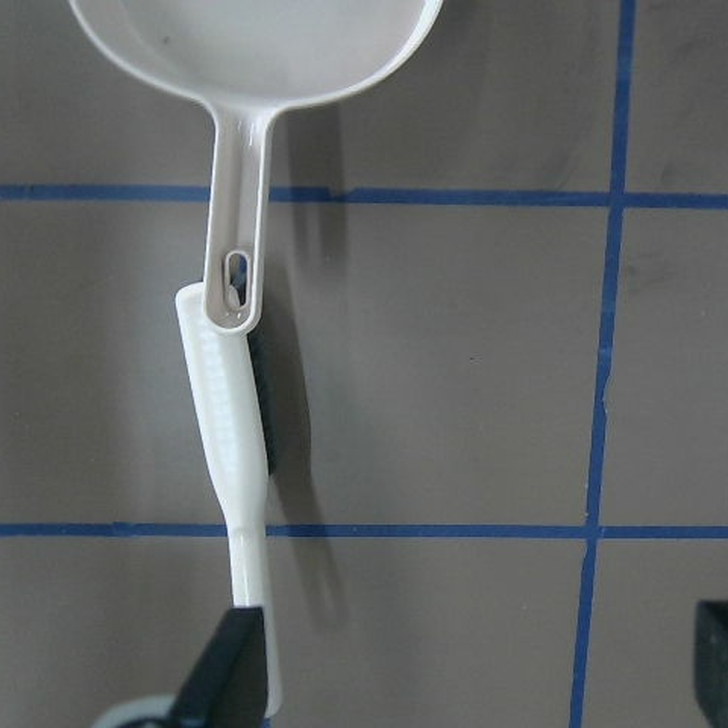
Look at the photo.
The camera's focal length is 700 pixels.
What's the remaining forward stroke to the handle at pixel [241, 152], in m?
0.242
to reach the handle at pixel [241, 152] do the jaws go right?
no
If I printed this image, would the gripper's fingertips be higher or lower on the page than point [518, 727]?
higher
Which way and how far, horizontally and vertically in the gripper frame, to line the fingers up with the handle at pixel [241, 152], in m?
0.114 left, then 0.153 up
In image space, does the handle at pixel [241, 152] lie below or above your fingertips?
above
